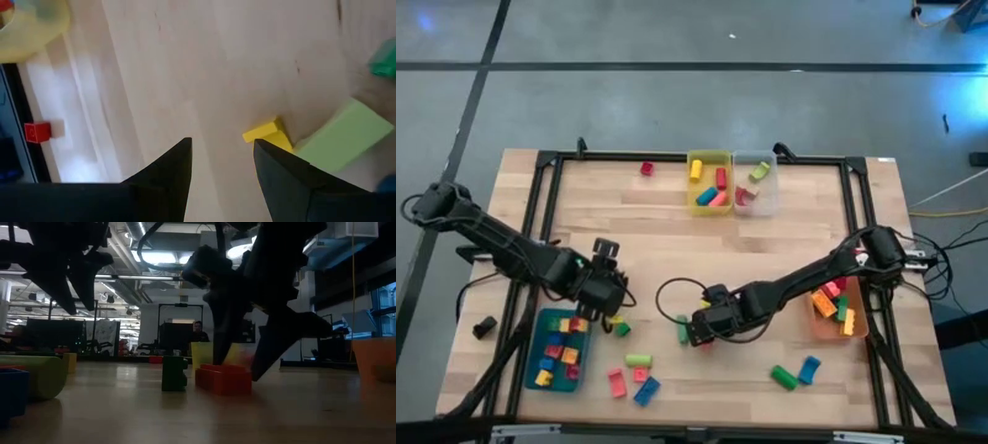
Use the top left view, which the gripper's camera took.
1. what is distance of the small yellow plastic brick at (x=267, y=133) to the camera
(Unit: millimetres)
About 166 mm from the camera.
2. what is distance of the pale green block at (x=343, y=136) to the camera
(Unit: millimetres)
About 141 mm from the camera.
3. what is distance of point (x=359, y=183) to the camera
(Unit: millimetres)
About 167 mm from the camera.
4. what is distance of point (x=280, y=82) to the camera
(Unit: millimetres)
About 182 mm from the camera.
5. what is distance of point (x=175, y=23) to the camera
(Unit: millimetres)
About 218 mm from the camera.
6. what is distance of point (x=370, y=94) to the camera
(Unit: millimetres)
About 155 mm from the camera.
